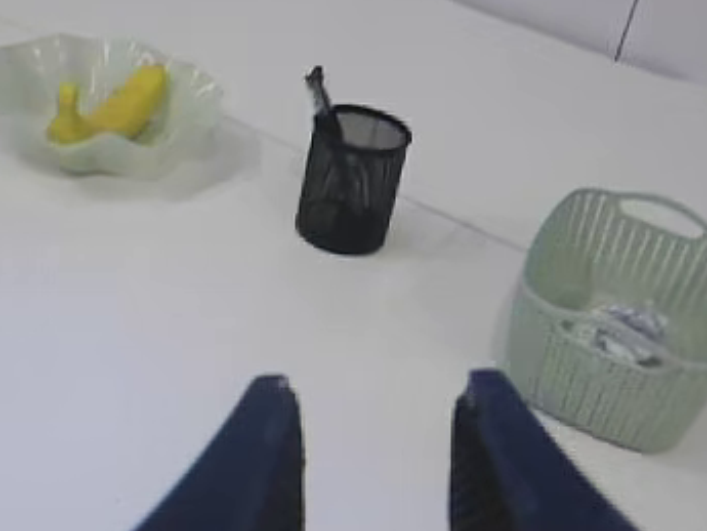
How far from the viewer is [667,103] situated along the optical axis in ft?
4.100

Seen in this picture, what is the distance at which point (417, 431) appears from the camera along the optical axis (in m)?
0.677

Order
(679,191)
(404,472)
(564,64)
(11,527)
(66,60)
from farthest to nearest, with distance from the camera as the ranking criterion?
(564,64), (679,191), (66,60), (404,472), (11,527)

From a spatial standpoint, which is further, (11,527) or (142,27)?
(142,27)

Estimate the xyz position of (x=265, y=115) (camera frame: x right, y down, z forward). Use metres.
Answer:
(-0.091, -0.154, 1.028)

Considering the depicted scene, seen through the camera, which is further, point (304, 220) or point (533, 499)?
point (304, 220)

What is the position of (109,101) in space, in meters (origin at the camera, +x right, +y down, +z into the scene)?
(-0.220, -0.148, 0.906)

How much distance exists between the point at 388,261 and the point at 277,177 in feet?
0.498

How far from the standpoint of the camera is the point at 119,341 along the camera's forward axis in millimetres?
699

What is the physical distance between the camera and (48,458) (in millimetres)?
603

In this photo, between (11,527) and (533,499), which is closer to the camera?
(533,499)

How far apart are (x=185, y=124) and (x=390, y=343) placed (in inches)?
12.80

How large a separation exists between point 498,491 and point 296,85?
41.11 inches

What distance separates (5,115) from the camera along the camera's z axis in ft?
2.819

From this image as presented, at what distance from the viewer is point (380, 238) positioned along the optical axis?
2.763ft

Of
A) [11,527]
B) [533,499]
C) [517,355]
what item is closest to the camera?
[533,499]

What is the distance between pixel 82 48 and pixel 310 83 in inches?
11.06

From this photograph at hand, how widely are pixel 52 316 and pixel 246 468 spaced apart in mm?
643

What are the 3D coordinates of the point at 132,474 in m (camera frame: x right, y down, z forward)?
(-0.129, 0.121, 0.604)

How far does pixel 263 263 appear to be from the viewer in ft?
2.648

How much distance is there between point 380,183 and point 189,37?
46.7 centimetres

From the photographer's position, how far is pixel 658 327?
0.735m

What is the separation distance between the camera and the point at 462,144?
1054mm
